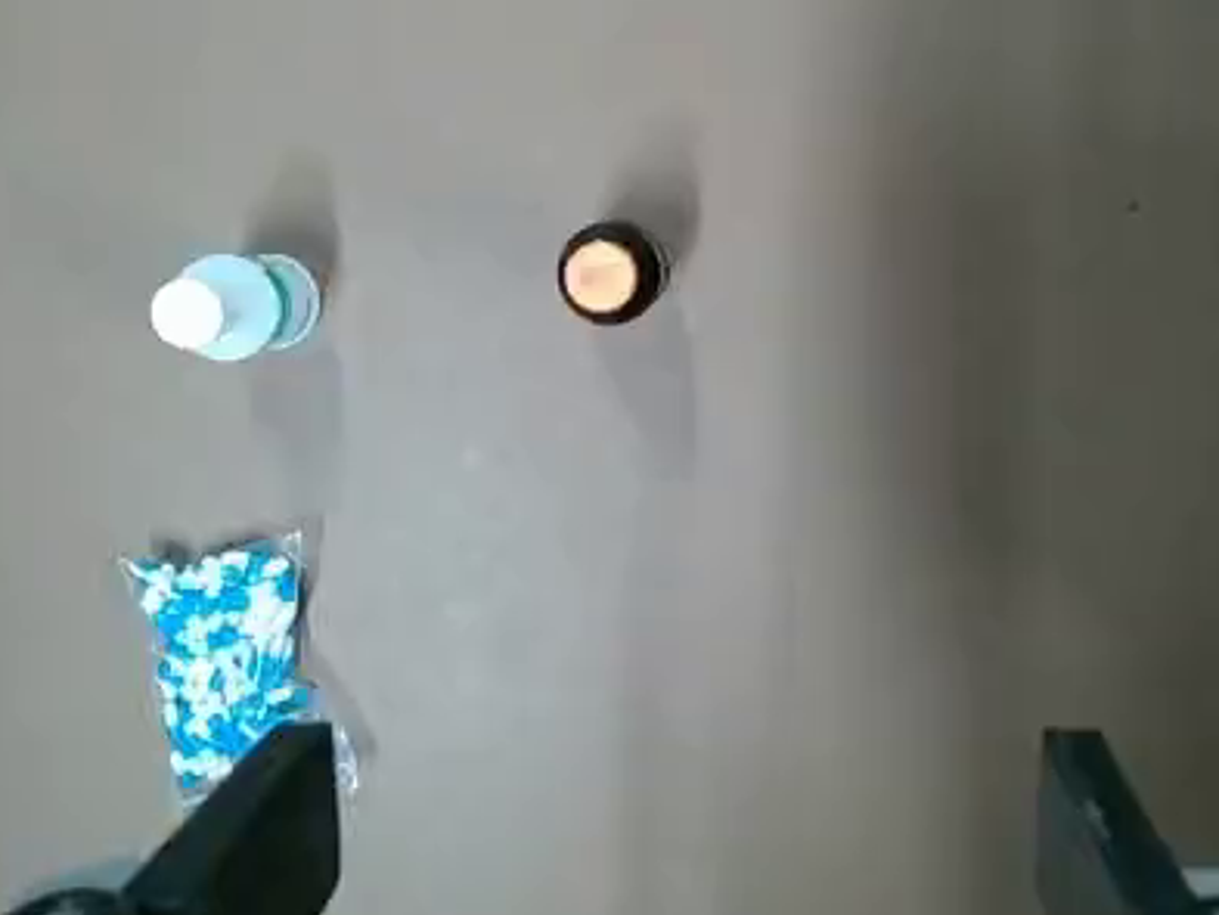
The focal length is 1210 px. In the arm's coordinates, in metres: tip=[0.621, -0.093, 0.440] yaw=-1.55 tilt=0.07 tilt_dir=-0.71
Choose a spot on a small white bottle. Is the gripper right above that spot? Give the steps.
Small white bottle: at (234, 308)
Where the gripper would land: (714, 396)
Error right in the image ≈ -0.200 m
Error up in the image ≈ 0.048 m
Image right, in the arm's axes = (cos(yaw), sin(yaw)) = (cos(-1.55), sin(-1.55)) = (0.021, -1.000)
Image up, in the arm's axes = (-sin(yaw), cos(yaw)) = (1.000, 0.021)
Move = error right * image right + error up * image up = -0.200 * (0.021, -1.000) + 0.048 * (1.000, 0.021) = (0.044, 0.201) m
Goal = tip + move = (0.621, -0.093) + (0.044, 0.201) = (0.665, 0.108) m
Length of the move = sqrt(0.044^2 + 0.201^2) = 0.206 m
Lined up (within 0.02 m)? 0.206 >= 0.02, so no
